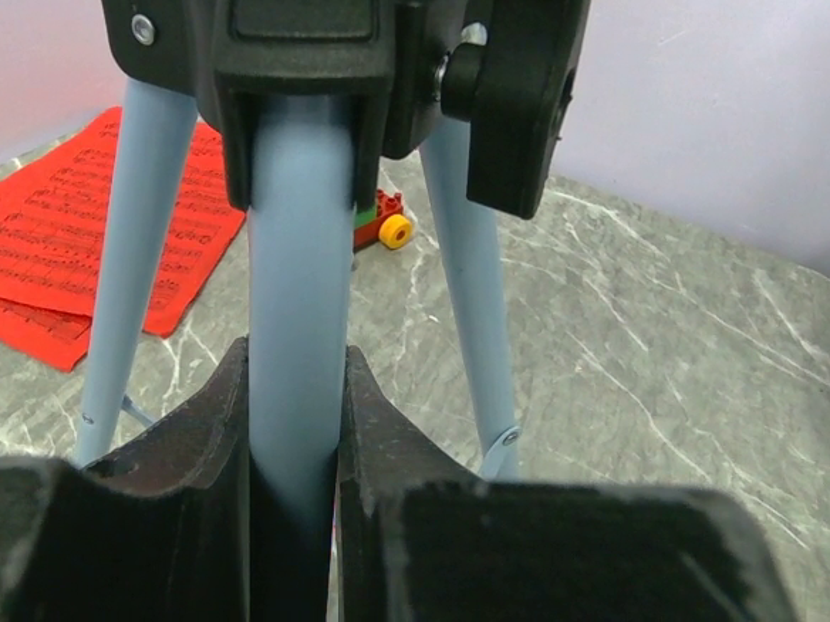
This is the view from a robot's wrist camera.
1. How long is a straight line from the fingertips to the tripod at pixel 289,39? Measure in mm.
86 mm
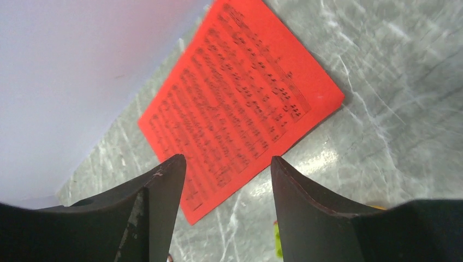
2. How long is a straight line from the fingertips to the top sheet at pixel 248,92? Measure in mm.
154 mm
